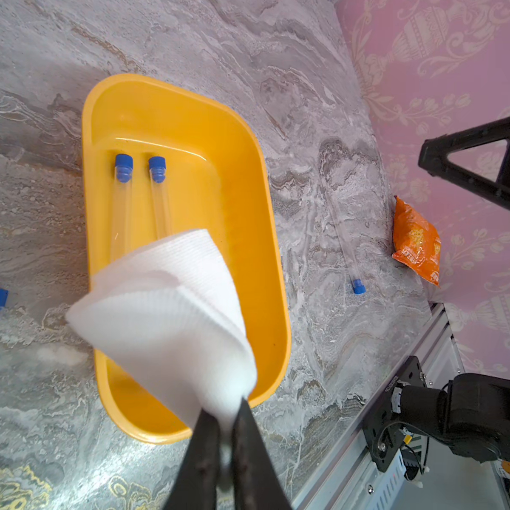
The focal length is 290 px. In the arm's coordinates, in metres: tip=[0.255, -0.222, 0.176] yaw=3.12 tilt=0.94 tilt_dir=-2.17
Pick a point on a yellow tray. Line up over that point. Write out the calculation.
Yellow tray: pixel (143, 117)
Where the gripper would land: (100, 369)
Gap right in the image ≈ 0.005 m
Gap up in the image ≈ 0.196 m
Image right, in the arm's axes = (cos(yaw), sin(yaw)) = (cos(3.12), sin(3.12)) = (-1.000, 0.022)
Image up, in the arm's axes = (-sin(yaw), cos(yaw)) = (-0.022, -1.000)
Move = gap right × image right + gap up × image up = 0.005 × (-1.000, 0.022) + 0.196 × (-0.022, -1.000) = (-0.009, -0.196) m
Target = tip + move = (0.255, -0.222) + (-0.009, -0.196) = (0.246, -0.418) m
Length of the move = √((-0.009)² + (-0.196)²) = 0.196 m
Lined up before the move (within 0.02 m)? 0.196 ≥ 0.02, so no
